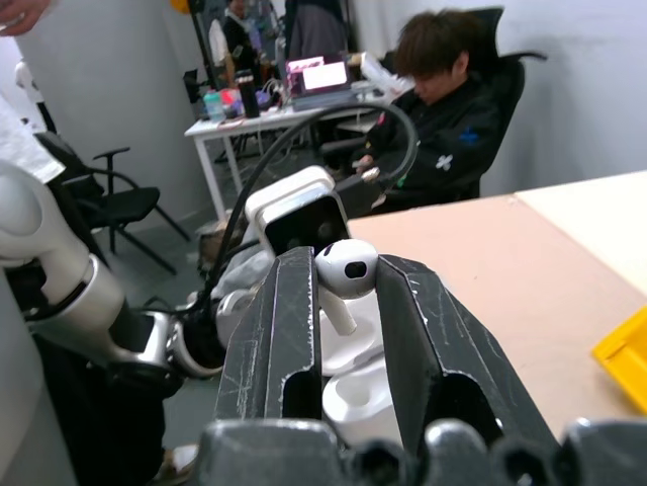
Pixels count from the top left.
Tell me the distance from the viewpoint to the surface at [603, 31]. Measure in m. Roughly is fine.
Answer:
about 0.94 m
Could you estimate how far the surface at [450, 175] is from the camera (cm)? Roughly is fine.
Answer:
about 104 cm
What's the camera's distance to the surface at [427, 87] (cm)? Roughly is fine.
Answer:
about 115 cm
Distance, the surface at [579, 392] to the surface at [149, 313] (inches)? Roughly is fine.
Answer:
about 15 in
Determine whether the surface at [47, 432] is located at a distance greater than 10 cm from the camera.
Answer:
yes
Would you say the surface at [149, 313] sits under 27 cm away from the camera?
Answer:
no
